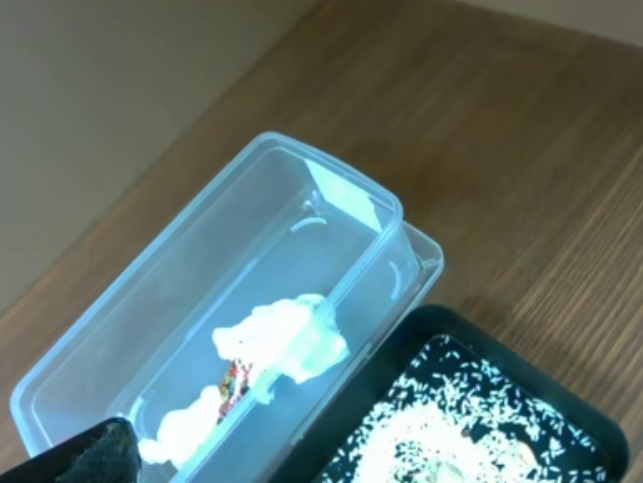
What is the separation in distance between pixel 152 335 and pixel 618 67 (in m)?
0.524

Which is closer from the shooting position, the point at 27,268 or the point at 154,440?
the point at 154,440

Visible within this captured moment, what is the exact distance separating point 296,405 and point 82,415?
0.191m

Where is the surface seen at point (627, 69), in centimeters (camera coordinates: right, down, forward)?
(30.5, -17.3, 50.4)

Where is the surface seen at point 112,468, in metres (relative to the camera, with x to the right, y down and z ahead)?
(-0.033, 0.037, 0.092)

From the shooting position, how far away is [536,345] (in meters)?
0.404

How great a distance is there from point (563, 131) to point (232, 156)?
14.93 inches

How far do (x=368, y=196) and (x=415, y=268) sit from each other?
0.077 meters

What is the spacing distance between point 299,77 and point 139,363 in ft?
1.280

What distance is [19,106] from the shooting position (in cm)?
60.7

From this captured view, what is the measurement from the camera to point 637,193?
1.423 ft

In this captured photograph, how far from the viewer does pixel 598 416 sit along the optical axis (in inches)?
13.51

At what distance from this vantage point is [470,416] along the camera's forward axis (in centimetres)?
39.6

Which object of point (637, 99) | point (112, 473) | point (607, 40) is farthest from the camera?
point (607, 40)

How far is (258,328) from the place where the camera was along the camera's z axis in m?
0.477

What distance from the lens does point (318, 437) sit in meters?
0.428

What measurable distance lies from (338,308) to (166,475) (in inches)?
8.18

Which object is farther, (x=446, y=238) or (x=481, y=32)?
(x=481, y=32)

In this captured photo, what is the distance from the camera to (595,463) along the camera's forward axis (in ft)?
1.133

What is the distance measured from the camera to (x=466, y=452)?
1.261 ft

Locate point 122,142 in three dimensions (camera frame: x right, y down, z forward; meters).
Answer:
(-0.235, -0.118, 0.692)

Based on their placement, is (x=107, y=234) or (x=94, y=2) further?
(x=107, y=234)

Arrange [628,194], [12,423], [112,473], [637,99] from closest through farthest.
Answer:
[112,473] < [628,194] < [637,99] < [12,423]
